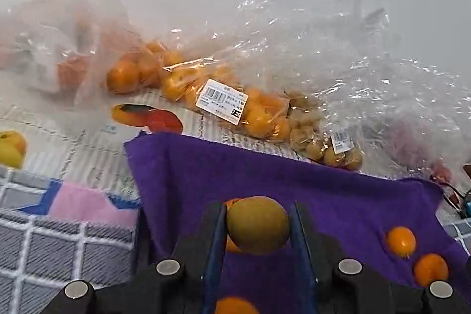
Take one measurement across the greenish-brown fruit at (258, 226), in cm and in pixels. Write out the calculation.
Physical span ≈ 2.3 cm
Endpoints: (255, 196), (261, 255)
Span in the image = √((261 − 255)² + (255 − 196)²) = 59 px
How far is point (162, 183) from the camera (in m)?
0.221
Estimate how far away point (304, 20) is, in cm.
35.1
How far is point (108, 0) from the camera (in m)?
0.249
